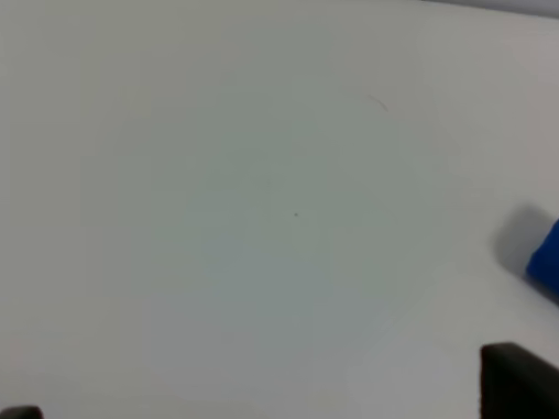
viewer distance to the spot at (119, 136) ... 53.6 cm
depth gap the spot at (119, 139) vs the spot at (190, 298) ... 9.4 cm
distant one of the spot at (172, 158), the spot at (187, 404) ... the spot at (172, 158)
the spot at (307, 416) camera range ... 39.0 cm
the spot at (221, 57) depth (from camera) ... 61.0 cm
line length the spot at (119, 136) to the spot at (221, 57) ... 13.2 cm
